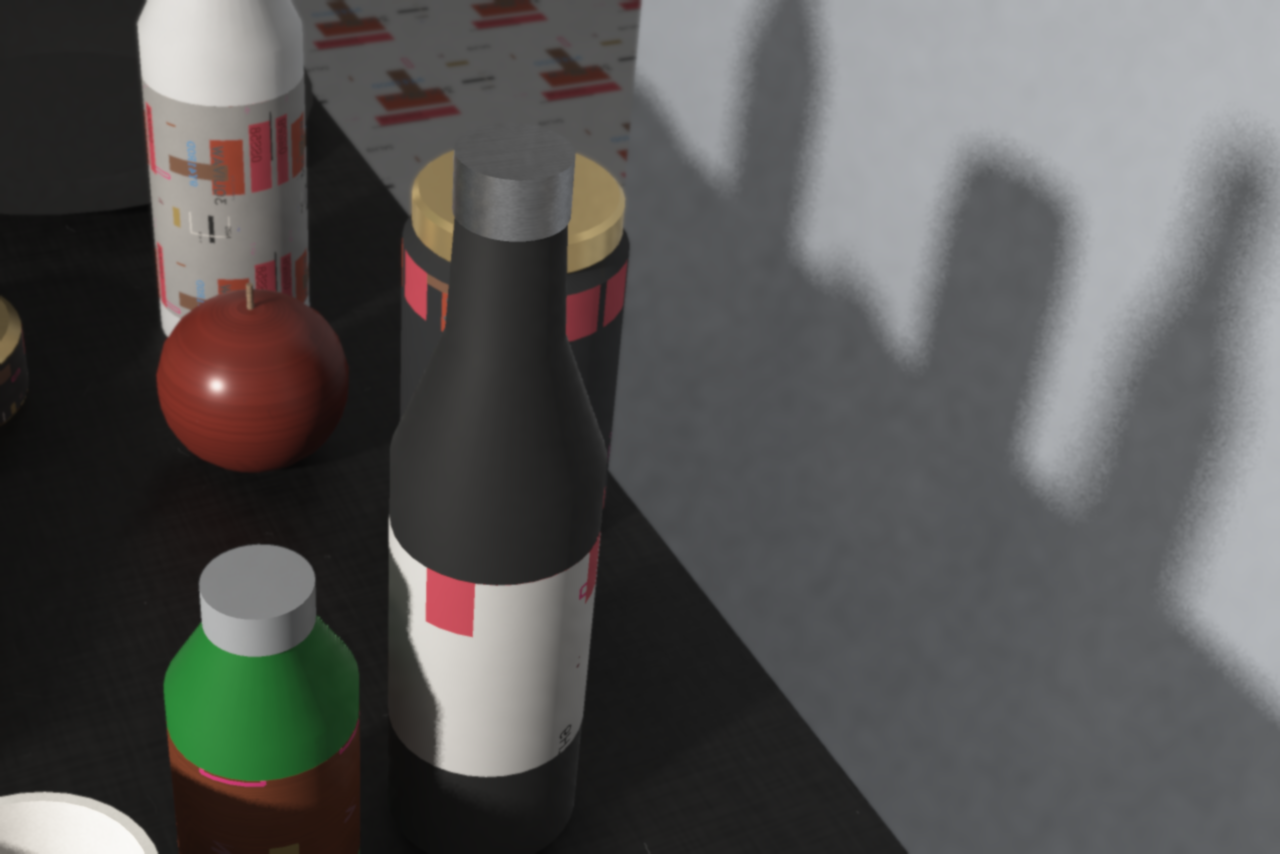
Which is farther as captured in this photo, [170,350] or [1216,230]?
[1216,230]

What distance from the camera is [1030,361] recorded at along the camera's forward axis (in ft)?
3.187

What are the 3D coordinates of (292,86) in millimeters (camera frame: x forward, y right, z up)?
(711, -137, 134)

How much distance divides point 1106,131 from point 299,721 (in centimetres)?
55.6

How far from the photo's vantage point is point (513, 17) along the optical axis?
3.197 meters

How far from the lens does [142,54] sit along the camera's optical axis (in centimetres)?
69.9

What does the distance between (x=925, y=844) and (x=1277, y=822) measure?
334 mm

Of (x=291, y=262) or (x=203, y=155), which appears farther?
(x=291, y=262)

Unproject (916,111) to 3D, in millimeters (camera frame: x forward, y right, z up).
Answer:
(1015, 155, 177)

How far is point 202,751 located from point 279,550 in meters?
0.057

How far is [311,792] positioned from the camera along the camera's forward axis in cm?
49.6

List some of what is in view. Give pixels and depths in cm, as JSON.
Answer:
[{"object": "bottle", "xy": [263, 715], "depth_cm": 47.8}]

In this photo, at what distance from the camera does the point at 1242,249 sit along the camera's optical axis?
81.7 cm

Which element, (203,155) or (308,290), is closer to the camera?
(203,155)

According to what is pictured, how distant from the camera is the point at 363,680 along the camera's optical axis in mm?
618

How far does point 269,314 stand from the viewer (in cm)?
67.5

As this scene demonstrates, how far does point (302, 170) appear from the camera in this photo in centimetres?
74.1

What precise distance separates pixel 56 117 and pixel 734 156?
1.523 ft
